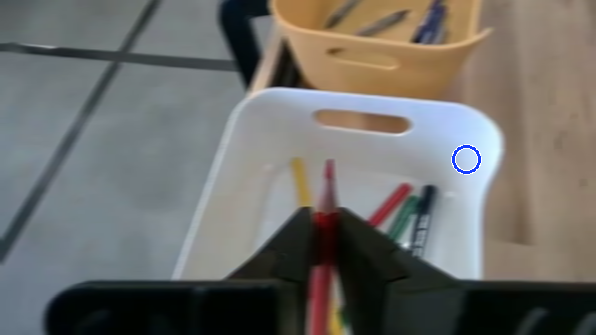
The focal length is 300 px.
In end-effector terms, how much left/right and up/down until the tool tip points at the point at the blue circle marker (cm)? 7.9 centimeters to the right; 0.6 centimeters up.
